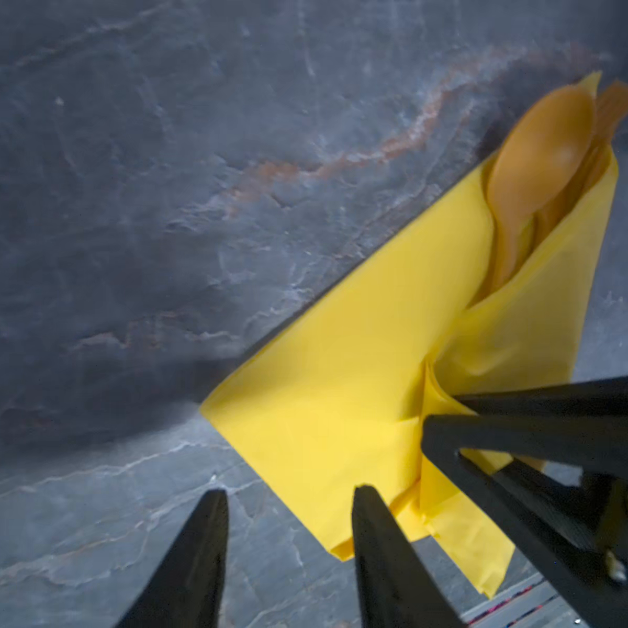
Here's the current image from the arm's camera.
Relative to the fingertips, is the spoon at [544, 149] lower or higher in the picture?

In the picture, the spoon at [544, 149] appears higher than the fingertips.

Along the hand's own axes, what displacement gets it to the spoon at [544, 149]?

Go 3.9 in right, 3.1 in up and 3.1 in forward.

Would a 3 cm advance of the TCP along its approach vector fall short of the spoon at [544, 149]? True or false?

True.

